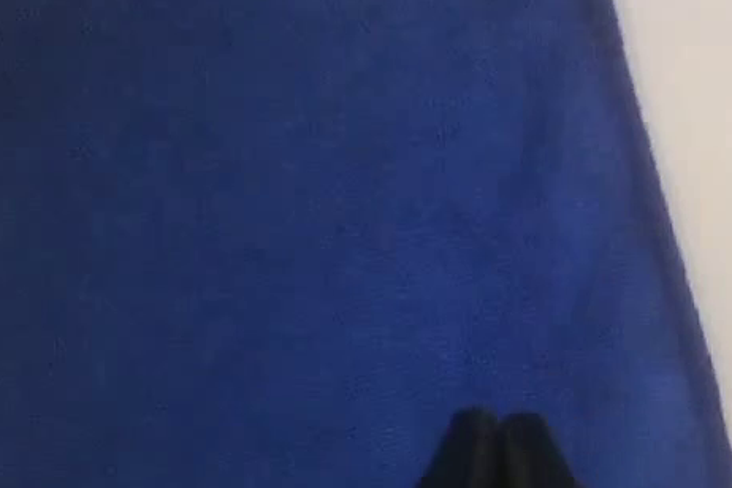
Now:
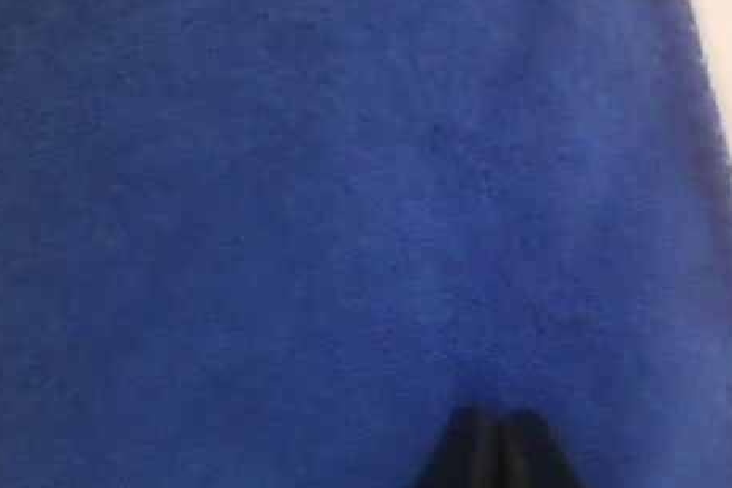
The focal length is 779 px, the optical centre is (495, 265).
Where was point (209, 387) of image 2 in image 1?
[308, 452]
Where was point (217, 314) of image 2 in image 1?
[317, 399]
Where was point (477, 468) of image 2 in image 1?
on the gripper
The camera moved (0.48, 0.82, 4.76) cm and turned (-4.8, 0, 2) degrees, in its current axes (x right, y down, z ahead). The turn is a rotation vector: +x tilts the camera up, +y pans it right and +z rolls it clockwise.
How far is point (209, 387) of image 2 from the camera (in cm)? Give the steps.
In image 1: (308, 452)
Lens distortion: small
Without the rotation = (308, 452) rotated by (4.8, 0, -2) degrees = (317, 390)
Parallax in x = 317 - 209 = 108 px
Pixels from centre = 317 - 495 = -178 px
Depth = (focal length · move right - pixels from centre · move ahead) / parallax = (779 · 0.48 - (-178) · 4.76) / 108 = (373.92 - (-847.28)) / 108 = 1221.2 / 108 = 11.3 cm
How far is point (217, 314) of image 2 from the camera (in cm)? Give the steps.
In image 1: (317, 399)
Lens distortion: small
Without the rotation = (317, 399) rotated by (4.8, 0, -2) degrees = (323, 339)
Parallax in x = 323 - 217 = 106 px
Pixels from centre = 323 - 495 = -172 px
Depth = (focal length · move right - pixels from centre · move ahead) / parallax = (779 · 0.48 - (-172) · 4.76) / 106 = (373.92 - (-818.72)) / 106 = 1192.64 / 106 = 11.3 cm
